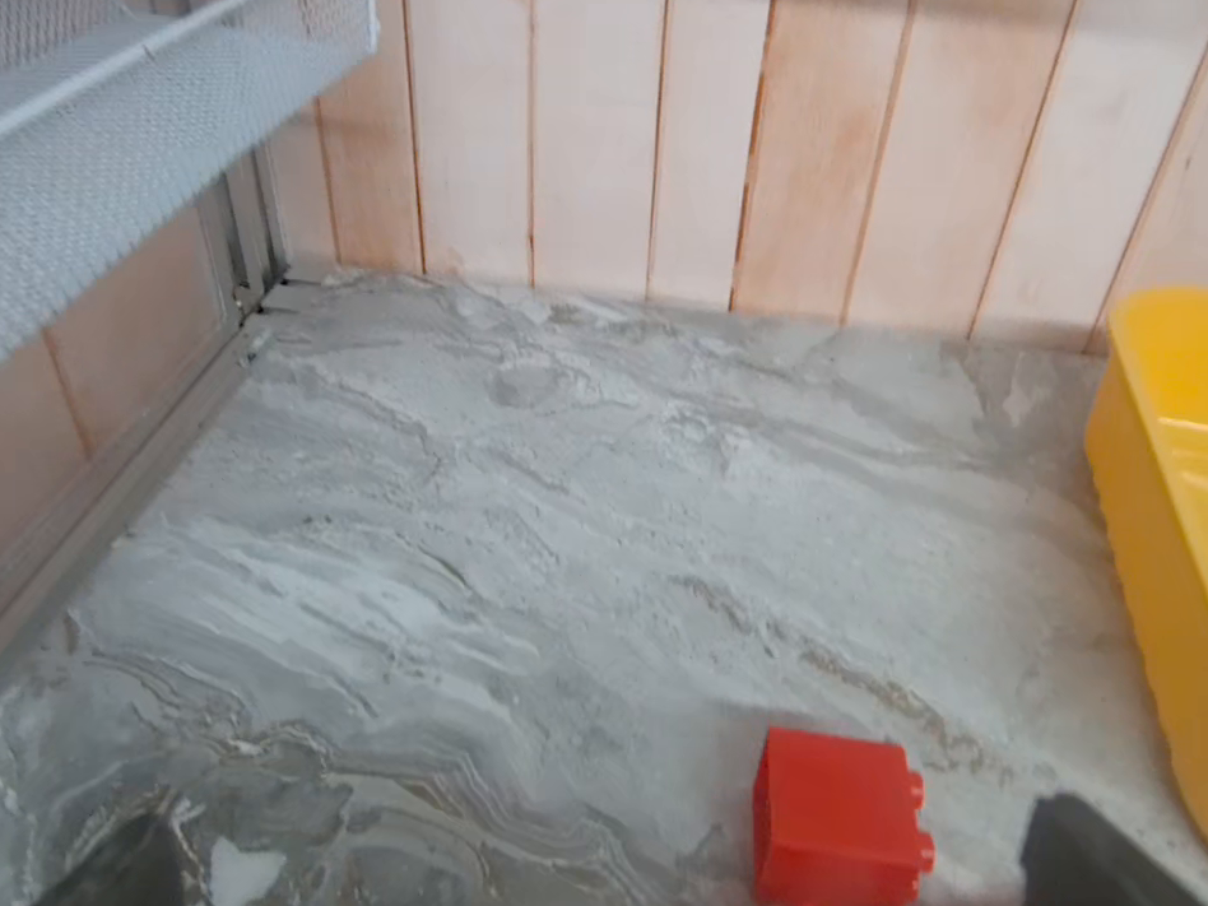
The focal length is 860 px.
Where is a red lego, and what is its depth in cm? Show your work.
Pixel: (844, 853)
Opposite edges: (753, 812), (931, 839)
Span in pixels = sqrt((931 - 753)^2 + (839 - 812)^2) = 180 px
True span: about 4.6 cm
Distance = focal length * true span / span in pixels = 860 * 4.6 / 180 = 22.0 cm
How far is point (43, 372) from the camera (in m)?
0.35
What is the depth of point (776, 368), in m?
0.42
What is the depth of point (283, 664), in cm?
28.6
